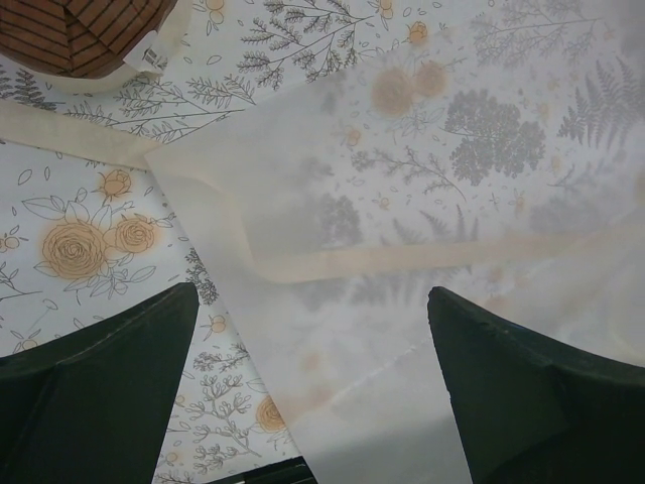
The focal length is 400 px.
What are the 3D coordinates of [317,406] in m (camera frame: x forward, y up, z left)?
(0.378, -0.154, -0.003)

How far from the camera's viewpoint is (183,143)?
290 millimetres

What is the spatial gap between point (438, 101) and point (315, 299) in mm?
211

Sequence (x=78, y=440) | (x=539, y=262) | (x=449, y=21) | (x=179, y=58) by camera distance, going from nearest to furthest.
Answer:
(x=78, y=440), (x=179, y=58), (x=449, y=21), (x=539, y=262)

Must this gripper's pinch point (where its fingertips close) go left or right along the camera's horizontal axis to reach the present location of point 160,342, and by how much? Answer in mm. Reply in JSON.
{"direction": "left", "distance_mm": 44}

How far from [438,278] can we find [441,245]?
0.112 feet

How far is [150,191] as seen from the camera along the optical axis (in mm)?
290

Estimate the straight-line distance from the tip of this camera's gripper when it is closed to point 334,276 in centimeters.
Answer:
20.7

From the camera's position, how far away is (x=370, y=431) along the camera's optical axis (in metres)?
0.406

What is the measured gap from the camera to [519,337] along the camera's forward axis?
0.093m

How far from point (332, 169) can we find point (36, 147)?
8.41 inches

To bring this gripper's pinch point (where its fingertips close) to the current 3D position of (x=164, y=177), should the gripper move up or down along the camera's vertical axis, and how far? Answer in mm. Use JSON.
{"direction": "up", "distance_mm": 68}

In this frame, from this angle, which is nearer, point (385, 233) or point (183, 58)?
point (183, 58)

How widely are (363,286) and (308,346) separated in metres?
0.074

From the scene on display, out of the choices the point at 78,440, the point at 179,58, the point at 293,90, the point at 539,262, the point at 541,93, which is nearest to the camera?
the point at 78,440

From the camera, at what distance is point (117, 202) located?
284 millimetres

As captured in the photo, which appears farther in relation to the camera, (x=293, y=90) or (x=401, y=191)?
(x=401, y=191)

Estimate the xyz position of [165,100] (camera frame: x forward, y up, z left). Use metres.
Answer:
(0.281, 0.104, 0.107)

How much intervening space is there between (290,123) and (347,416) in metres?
0.283

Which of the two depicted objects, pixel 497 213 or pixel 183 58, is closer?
pixel 183 58

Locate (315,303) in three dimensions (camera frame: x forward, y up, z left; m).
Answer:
(0.355, -0.051, -0.001)

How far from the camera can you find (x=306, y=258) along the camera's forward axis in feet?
1.125

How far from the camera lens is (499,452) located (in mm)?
92

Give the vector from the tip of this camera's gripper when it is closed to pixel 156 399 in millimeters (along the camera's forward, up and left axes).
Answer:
(-36, -27, 44)

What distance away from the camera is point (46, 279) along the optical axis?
0.914ft

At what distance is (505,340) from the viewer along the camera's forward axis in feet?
0.300
